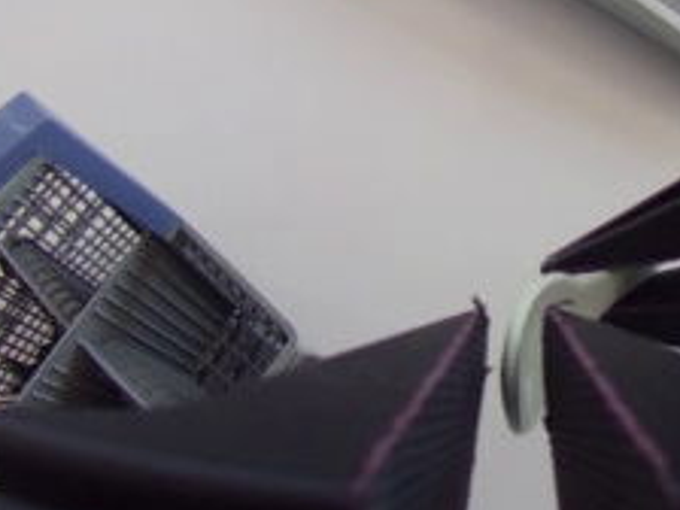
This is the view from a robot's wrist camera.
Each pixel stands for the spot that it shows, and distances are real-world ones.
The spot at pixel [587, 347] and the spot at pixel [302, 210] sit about 310 mm from each other.
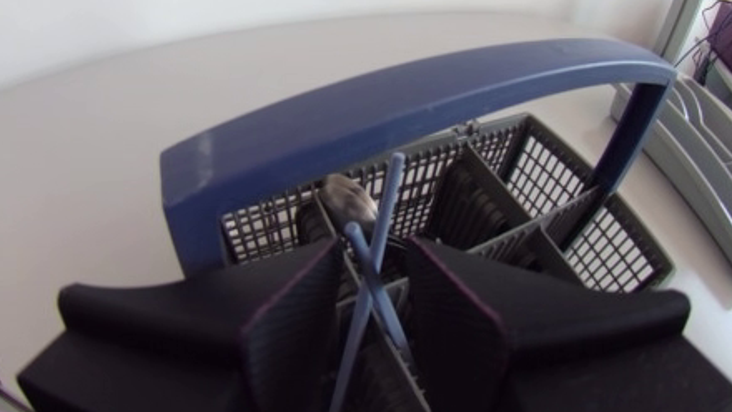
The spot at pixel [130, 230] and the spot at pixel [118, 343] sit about 303 mm from each other.
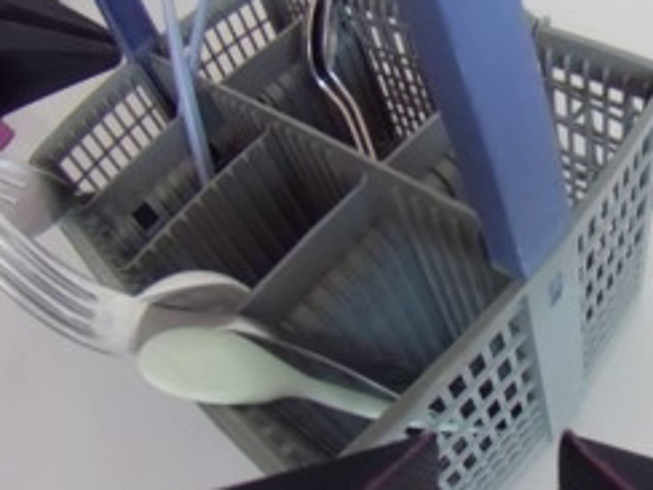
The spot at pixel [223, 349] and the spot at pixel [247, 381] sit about 9 mm from each other.
